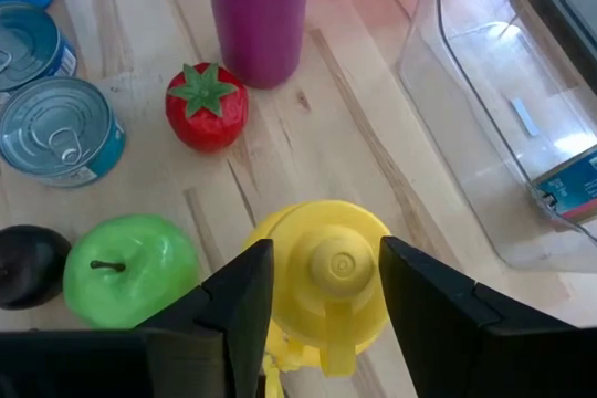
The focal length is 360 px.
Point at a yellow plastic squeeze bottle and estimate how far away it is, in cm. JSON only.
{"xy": [330, 313], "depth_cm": 11.1}
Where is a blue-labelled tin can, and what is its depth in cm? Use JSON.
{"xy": [60, 134], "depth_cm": 27.5}
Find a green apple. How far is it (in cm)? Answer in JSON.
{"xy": [131, 272], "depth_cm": 21.3}
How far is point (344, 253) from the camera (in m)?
0.110
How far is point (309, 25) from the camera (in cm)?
35.7
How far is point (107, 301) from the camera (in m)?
0.204
